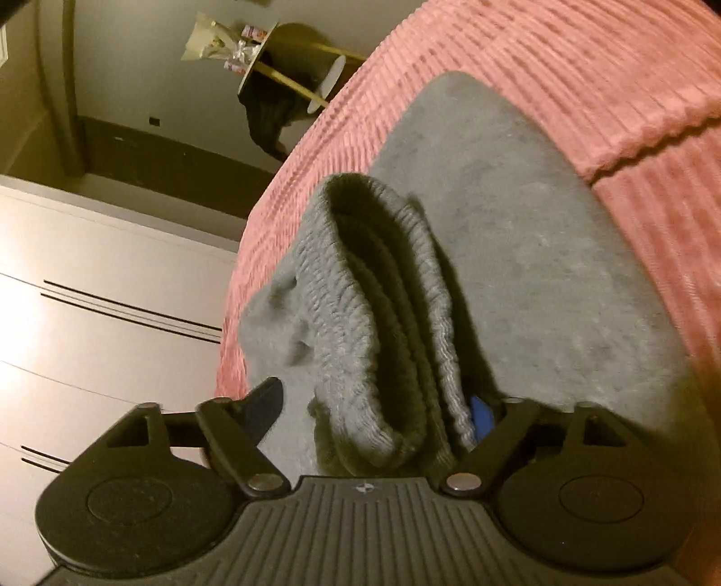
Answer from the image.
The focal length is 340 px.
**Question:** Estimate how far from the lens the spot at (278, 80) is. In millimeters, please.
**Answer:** around 1394 mm

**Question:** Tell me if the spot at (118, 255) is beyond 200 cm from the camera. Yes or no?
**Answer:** no

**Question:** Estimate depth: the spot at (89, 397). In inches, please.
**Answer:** around 42.6 in

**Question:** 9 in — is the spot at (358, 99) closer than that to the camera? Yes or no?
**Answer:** no

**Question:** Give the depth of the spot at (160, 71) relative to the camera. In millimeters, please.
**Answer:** around 1476 mm

